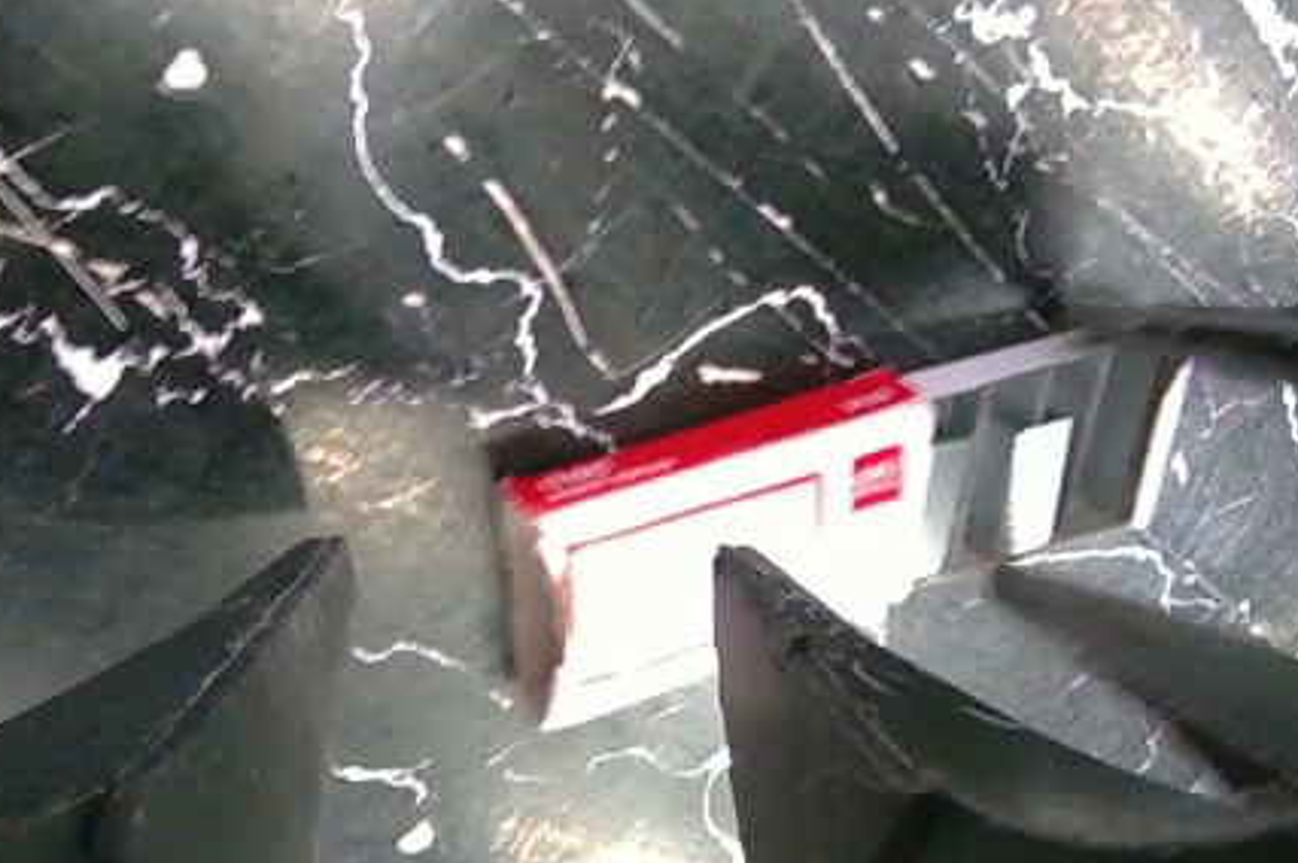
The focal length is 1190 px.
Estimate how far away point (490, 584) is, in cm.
17.9
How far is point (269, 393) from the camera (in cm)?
15.2
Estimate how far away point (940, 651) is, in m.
0.229
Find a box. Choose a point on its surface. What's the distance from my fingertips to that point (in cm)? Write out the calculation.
Where the fingertips would meet: pixel (527, 569), depth ~ 14.9 cm
Box: pixel (813, 478), depth ~ 17.8 cm
Forward = object depth - fingertip depth = 17.8 - 14.9 = 2.9 cm
Right of the fingertips ~ 4.3 cm
Down from the fingertips ~ -1.0 cm
Total distance = sqrt(forward**2 + right**2 + down**2) = sqrt(2.9**2 + 4.3**2 + (-1.0)**2) = 5.3 cm
